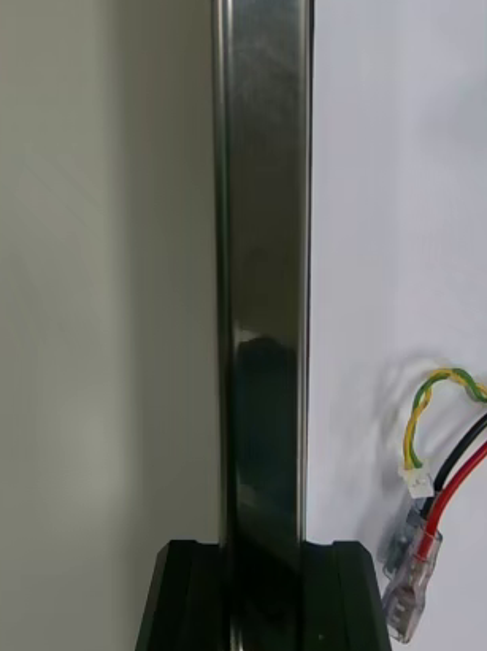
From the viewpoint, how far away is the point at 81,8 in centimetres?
11.6

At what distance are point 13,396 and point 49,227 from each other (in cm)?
3.7

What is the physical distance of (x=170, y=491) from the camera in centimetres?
15.2

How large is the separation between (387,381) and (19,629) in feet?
0.342

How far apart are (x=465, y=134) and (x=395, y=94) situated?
21 millimetres

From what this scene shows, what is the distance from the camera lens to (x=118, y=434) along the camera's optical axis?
0.474ft

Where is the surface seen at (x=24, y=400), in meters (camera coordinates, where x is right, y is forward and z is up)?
(-0.047, 0.138, -0.016)

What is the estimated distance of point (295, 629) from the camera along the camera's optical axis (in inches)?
3.76

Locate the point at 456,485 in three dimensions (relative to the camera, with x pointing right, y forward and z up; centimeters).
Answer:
(5.6, 16.7, -4.2)

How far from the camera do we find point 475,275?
0.508ft

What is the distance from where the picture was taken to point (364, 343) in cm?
15.4

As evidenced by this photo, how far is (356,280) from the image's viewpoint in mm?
148

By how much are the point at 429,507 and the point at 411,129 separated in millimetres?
97

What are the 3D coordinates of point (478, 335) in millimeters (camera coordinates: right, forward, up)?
(61, 160, -3)

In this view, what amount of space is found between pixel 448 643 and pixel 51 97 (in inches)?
7.13

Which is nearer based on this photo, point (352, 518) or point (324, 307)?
point (324, 307)

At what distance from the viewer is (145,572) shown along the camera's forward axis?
0.511 ft

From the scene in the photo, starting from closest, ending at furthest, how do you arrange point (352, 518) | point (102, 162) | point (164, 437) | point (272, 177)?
1. point (272, 177)
2. point (102, 162)
3. point (164, 437)
4. point (352, 518)

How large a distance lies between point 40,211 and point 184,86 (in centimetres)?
3.9

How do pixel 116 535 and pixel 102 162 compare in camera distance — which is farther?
pixel 116 535

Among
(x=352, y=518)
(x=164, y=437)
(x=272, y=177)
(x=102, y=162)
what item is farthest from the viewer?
(x=352, y=518)

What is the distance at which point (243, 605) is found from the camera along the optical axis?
0.095 meters

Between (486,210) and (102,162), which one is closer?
(102,162)
